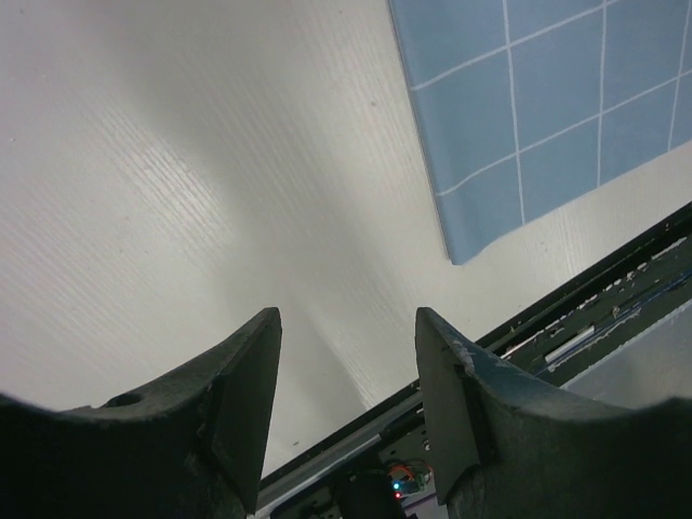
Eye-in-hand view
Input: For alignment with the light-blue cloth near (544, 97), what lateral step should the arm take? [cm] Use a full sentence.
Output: In the left-right direction, the light-blue cloth near (544, 97) is displaced from the claw by 15.1 centimetres right.
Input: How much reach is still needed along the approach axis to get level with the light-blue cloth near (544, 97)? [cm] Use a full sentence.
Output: Looking down the gripper's axis, the fingertips are behind the light-blue cloth near (544, 97) by 21.8 centimetres.
